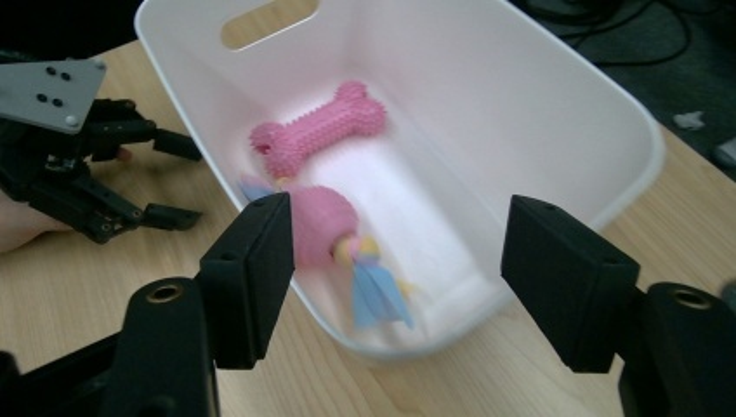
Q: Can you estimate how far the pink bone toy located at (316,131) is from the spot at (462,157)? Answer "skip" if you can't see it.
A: around 125 millimetres
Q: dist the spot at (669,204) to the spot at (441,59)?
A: around 231 millimetres
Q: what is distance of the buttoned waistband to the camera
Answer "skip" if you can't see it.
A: skip
